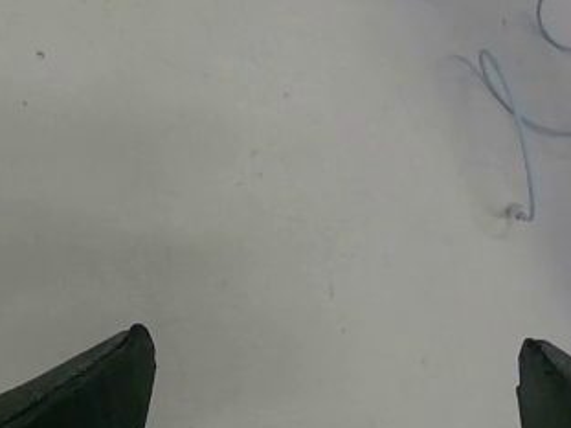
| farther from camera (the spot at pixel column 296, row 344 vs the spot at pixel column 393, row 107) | the spot at pixel column 393, row 107 |
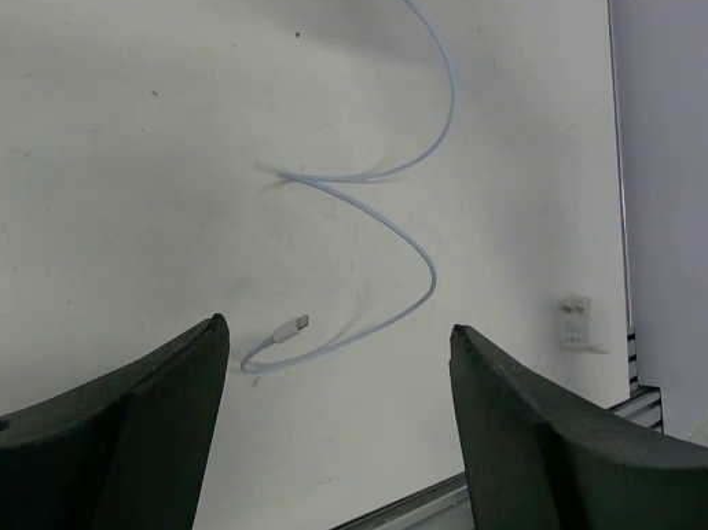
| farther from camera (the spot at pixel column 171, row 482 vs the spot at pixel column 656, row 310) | the spot at pixel column 656, row 310 |
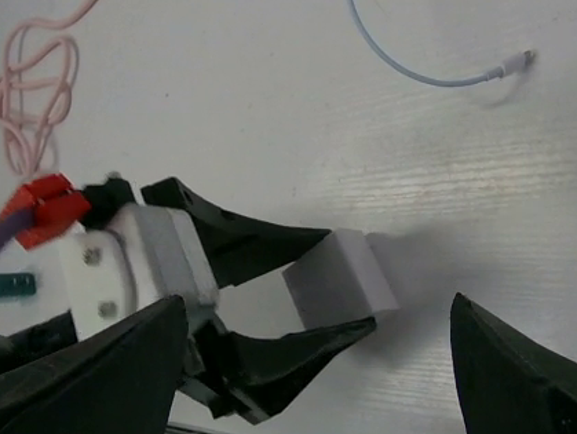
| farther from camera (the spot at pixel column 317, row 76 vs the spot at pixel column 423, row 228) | the spot at pixel column 317, row 76 |
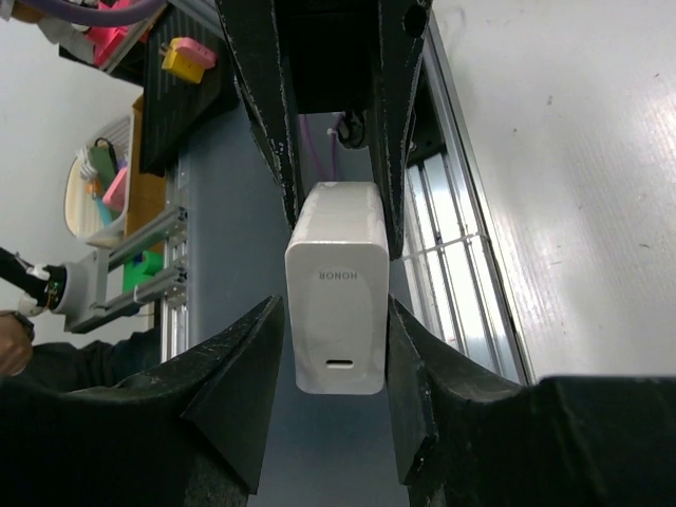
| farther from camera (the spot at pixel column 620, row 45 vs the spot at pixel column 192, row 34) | the spot at pixel column 192, row 34 |
